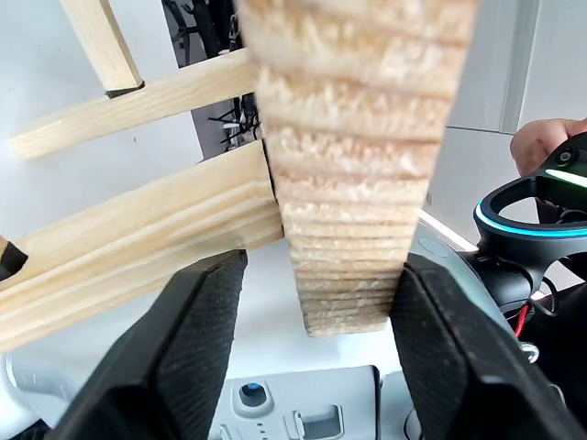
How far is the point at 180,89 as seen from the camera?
0.22 m

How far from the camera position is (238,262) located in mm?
90

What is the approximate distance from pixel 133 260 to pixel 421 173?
0.10 metres

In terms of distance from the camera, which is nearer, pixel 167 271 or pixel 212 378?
pixel 212 378

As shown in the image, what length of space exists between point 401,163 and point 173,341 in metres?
0.06

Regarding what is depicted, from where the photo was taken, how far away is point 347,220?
6.5cm

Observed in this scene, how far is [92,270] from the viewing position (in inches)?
4.13

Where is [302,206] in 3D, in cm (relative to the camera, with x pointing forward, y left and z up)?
(6.3, 0.0, 0.7)

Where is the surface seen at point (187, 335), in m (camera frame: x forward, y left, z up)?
(0.060, 0.025, -0.021)

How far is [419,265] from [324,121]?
4.7 centimetres

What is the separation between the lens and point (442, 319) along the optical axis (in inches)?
2.38

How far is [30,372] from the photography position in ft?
0.52

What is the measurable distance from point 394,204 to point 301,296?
3.9cm

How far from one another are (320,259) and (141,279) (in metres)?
0.07

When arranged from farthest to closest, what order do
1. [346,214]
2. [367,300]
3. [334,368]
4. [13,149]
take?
[13,149]
[334,368]
[367,300]
[346,214]

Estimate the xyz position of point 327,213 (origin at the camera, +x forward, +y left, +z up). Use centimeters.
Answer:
(6.5, -0.6, 0.6)

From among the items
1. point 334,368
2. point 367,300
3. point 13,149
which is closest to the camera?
point 367,300

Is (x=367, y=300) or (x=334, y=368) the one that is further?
(x=334, y=368)

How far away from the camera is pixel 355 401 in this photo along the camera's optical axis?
14.9cm

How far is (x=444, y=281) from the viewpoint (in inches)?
2.78

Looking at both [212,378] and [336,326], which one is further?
[336,326]

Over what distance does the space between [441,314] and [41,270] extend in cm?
14.2

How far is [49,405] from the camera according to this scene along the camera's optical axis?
16.8 centimetres
